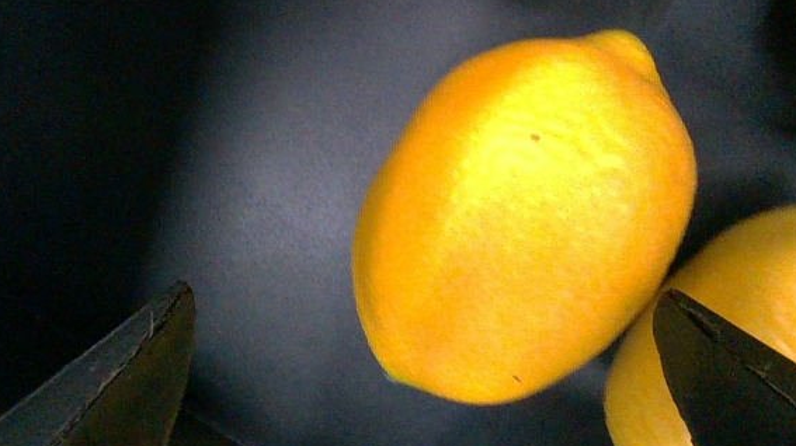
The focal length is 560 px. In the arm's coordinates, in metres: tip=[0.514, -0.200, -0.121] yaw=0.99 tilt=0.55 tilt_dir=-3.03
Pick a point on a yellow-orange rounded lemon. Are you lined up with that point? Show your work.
Yellow-orange rounded lemon: at (760, 275)
Going straight down, the gripper lands at: (429, 298)
Offset right in the picture ≈ 0.058 m
Offset up in the picture ≈ 0.005 m
Picture right, in the arm's axes = (cos(yaw), sin(yaw)) = (cos(0.99), sin(0.99)) = (0.549, 0.836)
Picture up, in the arm's axes = (-sin(yaw), cos(yaw)) = (-0.836, 0.549)
Move = offset right × picture right + offset up × picture up = 0.058 × (0.549, 0.836) + 0.005 × (-0.836, 0.549) = (0.028, 0.051) m
New position = tip + move = (0.514, -0.200) + (0.028, 0.051) = (0.542, -0.149) m
Length of the move = √(0.028² + 0.051²) = 0.058 m
Lined up (within 0.02 m)? 0.058 ≥ 0.02, so no
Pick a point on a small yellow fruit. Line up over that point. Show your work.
Small yellow fruit: at (525, 208)
Going straight down, the gripper lands at: (429, 298)
Offset right in the picture ≈ 0.017 m
Offset up in the picture ≈ 0.018 m
Picture right, in the arm's axes = (cos(yaw), sin(yaw)) = (cos(0.99), sin(0.99)) = (0.549, 0.836)
Picture up, in the arm's axes = (-sin(yaw), cos(yaw)) = (-0.836, 0.549)
Move = offset right × picture right + offset up × picture up = 0.017 × (0.549, 0.836) + 0.018 × (-0.836, 0.549) = (-0.006, 0.024) m
New position = tip + move = (0.514, -0.200) + (-0.006, 0.024) = (0.508, -0.176) m
Length of the move = √((-0.006)² + 0.024²) = 0.025 m
Lined up already (within 0.02 m)? 0.025 ≥ 0.02, so no
